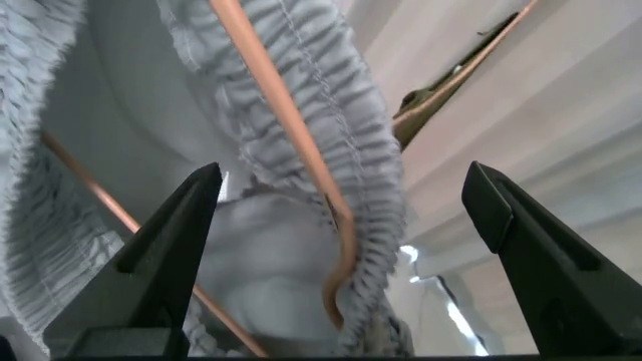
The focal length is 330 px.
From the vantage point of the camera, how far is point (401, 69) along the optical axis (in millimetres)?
1210

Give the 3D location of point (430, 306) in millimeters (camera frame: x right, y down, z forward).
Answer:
(488, 536, 1367)

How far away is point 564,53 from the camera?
82.2 centimetres

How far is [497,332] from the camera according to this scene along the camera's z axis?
1.249 m

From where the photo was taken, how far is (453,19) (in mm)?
1009

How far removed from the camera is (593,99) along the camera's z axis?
804 mm

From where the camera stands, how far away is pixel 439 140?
1.174 meters

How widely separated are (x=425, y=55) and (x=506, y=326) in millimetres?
1053

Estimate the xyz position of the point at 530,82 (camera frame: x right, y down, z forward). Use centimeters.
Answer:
(60.7, -27.9, 90.1)

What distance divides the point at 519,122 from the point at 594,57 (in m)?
0.234

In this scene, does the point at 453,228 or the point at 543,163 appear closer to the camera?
the point at 543,163

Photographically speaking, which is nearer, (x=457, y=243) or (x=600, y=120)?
(x=600, y=120)

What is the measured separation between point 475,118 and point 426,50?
0.954 feet

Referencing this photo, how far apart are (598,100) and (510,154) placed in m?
0.261

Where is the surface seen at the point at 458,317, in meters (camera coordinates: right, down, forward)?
(0.610, 0.585, 1.368)

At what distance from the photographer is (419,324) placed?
4.269ft

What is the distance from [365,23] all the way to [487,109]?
1.844ft

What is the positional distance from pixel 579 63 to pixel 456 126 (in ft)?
1.234

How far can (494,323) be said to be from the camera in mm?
1245

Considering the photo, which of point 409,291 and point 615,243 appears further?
point 409,291

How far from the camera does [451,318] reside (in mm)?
1378
